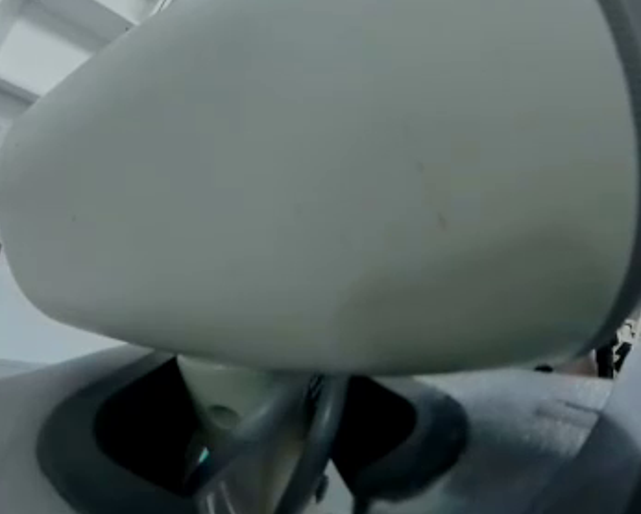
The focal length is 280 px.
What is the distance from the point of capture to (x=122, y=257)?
0.184ft

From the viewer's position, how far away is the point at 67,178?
53 mm

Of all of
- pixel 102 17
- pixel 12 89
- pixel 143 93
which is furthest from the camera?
pixel 102 17

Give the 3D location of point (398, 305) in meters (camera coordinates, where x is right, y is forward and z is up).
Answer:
(0.014, 0.052, -0.009)

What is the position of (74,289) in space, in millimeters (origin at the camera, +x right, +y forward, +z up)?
(-71, 64, -13)

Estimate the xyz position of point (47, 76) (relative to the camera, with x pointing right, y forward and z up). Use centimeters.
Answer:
(-85.0, 48.4, 55.0)

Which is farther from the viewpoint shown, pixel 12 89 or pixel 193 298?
pixel 12 89

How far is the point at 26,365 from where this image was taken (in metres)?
0.329

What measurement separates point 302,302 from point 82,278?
6.3 centimetres

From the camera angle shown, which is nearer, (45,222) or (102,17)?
(45,222)

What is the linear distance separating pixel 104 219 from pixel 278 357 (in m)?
0.054

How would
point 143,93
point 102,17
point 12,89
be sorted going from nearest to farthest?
point 143,93, point 12,89, point 102,17

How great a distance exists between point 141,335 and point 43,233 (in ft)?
0.151

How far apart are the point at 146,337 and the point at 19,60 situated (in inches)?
43.10

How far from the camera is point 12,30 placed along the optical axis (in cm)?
32.5

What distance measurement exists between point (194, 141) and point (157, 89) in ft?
0.053

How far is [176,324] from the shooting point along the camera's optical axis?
0.061 meters

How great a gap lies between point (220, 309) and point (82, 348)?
65.4 cm

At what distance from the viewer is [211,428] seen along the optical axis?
0.315 feet

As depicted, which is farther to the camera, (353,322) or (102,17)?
(102,17)

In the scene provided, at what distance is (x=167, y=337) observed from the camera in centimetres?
6.5

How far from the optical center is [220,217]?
0.161 feet

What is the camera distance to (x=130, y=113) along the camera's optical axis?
46mm
